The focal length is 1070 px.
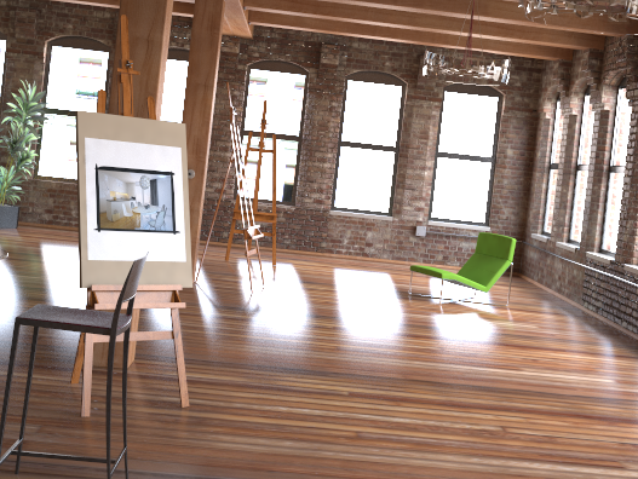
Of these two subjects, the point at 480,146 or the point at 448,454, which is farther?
the point at 480,146

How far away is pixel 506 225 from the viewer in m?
16.2

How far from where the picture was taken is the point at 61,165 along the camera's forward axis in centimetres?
1608

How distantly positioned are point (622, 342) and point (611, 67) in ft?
11.8

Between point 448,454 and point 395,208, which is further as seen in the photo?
point 395,208

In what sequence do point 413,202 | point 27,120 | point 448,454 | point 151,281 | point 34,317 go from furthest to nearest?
1. point 413,202
2. point 27,120
3. point 151,281
4. point 448,454
5. point 34,317

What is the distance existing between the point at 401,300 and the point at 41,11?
24.6 ft

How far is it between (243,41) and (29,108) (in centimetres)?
319

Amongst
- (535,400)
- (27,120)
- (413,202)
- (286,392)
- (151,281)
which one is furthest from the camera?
(413,202)

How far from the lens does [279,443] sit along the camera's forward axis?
550cm

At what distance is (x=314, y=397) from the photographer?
21.7ft

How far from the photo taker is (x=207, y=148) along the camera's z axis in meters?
11.2

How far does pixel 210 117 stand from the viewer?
438 inches

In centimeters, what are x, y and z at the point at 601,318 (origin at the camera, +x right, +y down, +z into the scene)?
(313, 88, 1183)

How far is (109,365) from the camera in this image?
13.8ft

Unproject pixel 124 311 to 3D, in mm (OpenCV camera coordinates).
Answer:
(-1214, 445, 6832)

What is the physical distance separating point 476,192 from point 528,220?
0.90 m

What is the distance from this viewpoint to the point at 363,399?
21.9 ft

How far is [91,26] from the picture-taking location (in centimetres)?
1573

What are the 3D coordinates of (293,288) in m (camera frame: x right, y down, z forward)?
(-0.27, 0.53, 11.81)

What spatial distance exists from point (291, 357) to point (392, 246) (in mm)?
8454

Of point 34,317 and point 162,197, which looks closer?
point 34,317

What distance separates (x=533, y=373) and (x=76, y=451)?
13.7ft
